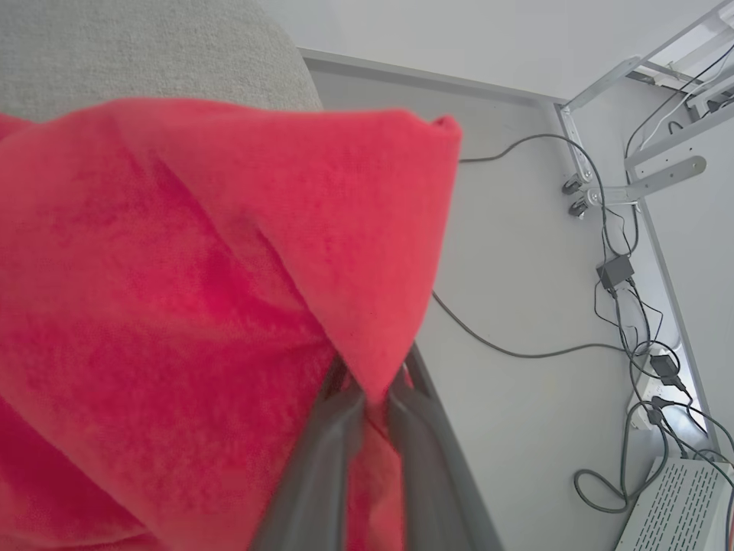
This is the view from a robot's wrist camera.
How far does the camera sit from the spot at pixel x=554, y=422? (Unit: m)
0.785 m
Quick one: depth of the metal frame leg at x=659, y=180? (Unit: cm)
91.3 cm
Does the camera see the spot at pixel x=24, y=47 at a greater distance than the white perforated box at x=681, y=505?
No
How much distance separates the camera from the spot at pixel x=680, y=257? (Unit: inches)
36.6 in
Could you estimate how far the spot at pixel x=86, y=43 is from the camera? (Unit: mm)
213 mm
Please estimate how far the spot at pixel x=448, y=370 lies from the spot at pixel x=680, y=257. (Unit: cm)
71.3 cm
